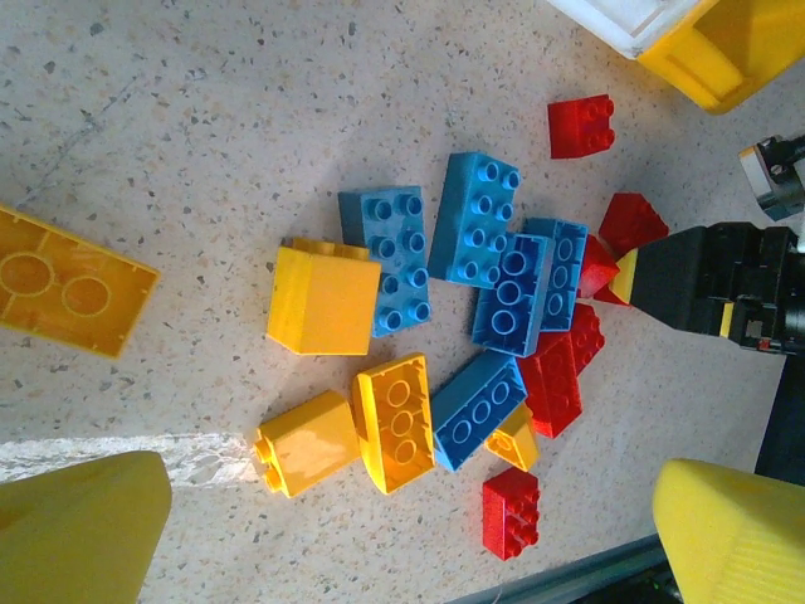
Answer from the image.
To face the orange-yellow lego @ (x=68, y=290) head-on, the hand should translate 10 centimeters to the left and 1 centimeter up.
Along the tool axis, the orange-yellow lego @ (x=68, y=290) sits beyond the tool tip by 6 centimeters.
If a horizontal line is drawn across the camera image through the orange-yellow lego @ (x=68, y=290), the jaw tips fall below it.
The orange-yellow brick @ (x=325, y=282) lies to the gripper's left.
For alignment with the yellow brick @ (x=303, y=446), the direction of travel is left.
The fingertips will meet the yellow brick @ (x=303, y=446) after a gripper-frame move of 5 centimeters to the left, 8 centimeters down and 9 centimeters forward.
